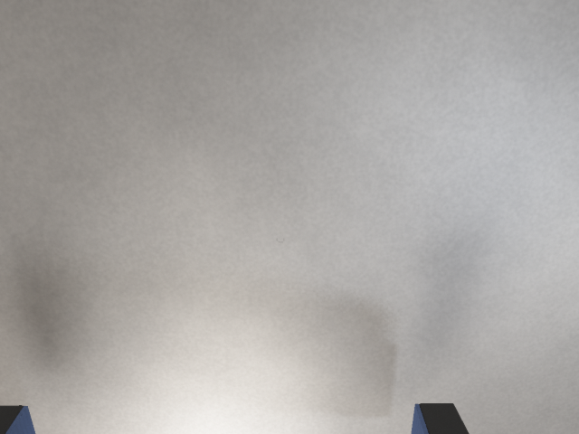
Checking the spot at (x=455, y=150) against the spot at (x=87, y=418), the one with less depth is the spot at (x=455, y=150).
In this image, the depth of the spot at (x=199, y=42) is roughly 7.9 centimetres.
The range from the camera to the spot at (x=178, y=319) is 9.9 centimetres.
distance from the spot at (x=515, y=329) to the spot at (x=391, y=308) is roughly 2.7 centimetres
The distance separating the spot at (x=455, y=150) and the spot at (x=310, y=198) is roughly 2.7 centimetres.
